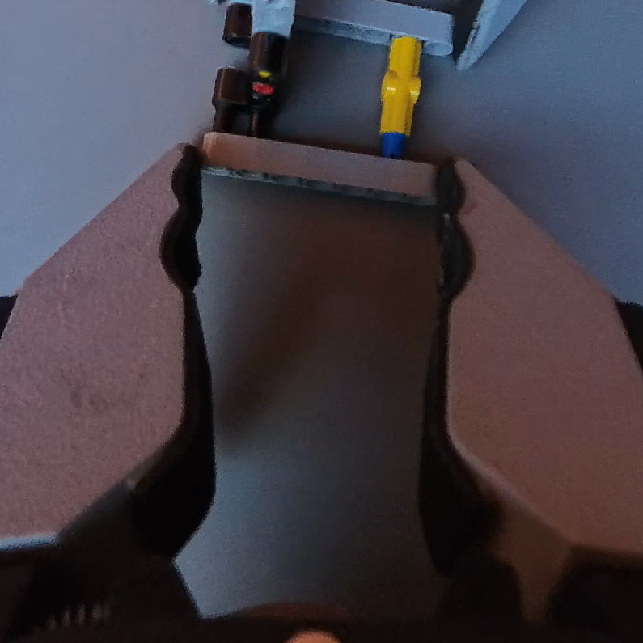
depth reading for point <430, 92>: 156 millimeters
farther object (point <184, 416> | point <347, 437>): Point <347, 437>
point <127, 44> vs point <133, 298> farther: Point <127, 44>
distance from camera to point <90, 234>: 103 millimeters
